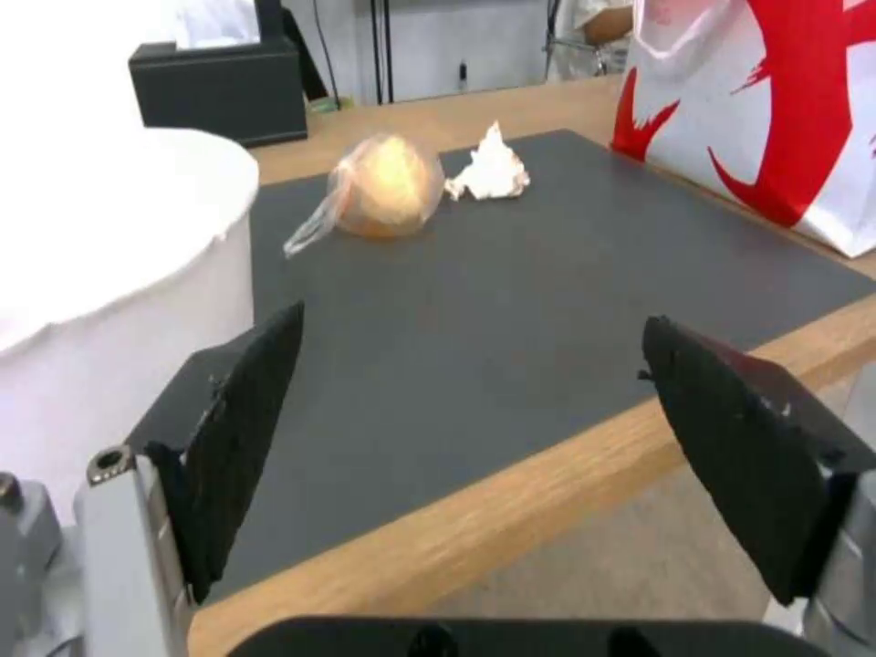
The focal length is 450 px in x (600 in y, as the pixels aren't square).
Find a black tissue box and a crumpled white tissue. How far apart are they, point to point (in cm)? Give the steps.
Black tissue box: pixel (219, 88), depth ≈ 57.7 cm
Crumpled white tissue: pixel (492, 169), depth ≈ 47.8 cm
Offset in the image plane ≈ 36.0 cm
Depth offset = 57.7 - 47.8 = 9.9 cm
Straight-line distance = sqrt(offset in the image plane^2 + depth offset^2) = sqrt(36.0^2 + 9.9^2) = 37.3 cm
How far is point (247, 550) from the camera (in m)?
0.201
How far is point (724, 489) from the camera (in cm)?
9.4
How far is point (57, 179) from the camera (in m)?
0.299
